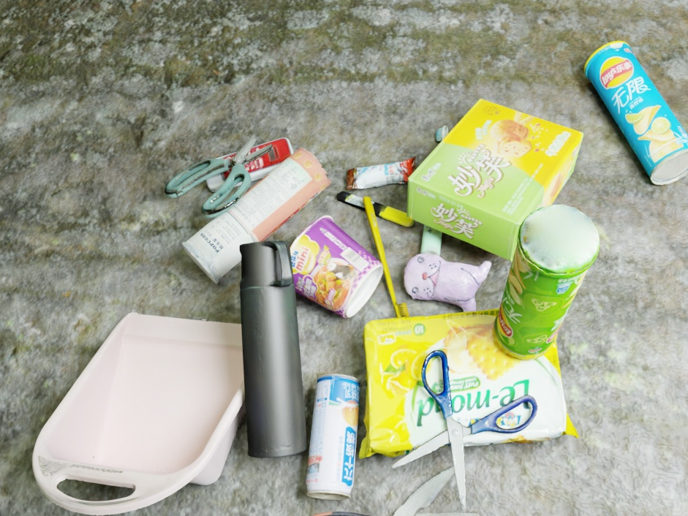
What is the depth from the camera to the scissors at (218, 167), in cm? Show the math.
Opposite edges: (175, 197), (268, 146)
Real size across the view ≈ 15.1 cm
Apparent size = √((268 − 175)² + (197 − 146)²) = 106 px
Focal length ≈ 670 px
Distance from the camera = focal length × real size / apparent size = 670 × 15.1 / 106 = 95.4 cm
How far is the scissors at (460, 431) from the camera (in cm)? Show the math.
Opposite edges: (394, 515), (535, 399)
Real size across the view ≈ 19.6 cm
Apparent size = √((535 − 394)² + (515 − 399)²) = 183 px
Distance from the camera = focal length × real size / apparent size = 670 × 19.6 / 183 = 71.8 cm
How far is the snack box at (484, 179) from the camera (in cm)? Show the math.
Opposite edges: (431, 150), (554, 200)
Real size across the view ≈ 17.4 cm
Apparent size = √((554 − 431)² + (200 − 150)²) = 133 px
Distance from the camera = focal length × real size / apparent size = 670 × 17.4 / 133 = 87.7 cm
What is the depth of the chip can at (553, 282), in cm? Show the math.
Opposite edges: (576, 208), (504, 351)
Real size across the view ≈ 16.1 cm
Apparent size = √((576 − 504)² + (351 − 208)²) = 160 px
Distance from the camera = focal length × real size / apparent size = 670 × 16.1 / 160 = 67.4 cm
